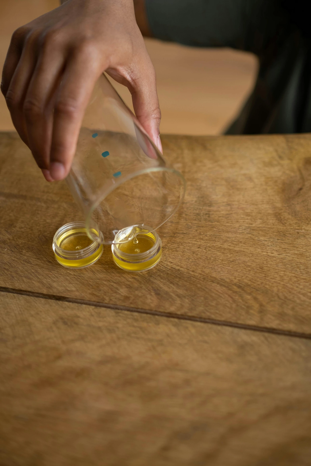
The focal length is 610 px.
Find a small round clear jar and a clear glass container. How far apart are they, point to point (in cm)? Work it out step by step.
Small round clear jar: pixel (137, 250), depth ≈ 43.2 cm
Clear glass container: pixel (119, 171), depth ≈ 36.9 cm
Difference across the image ≈ 5.0 cm
Depth difference = 43.2 - 36.9 = 6.3 cm
Total distance = √(difference across the image² + depth difference²) = √(5.0² + 6.3²) = 8.0 cm
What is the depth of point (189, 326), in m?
0.382
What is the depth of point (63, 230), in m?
0.453
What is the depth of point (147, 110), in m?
0.427
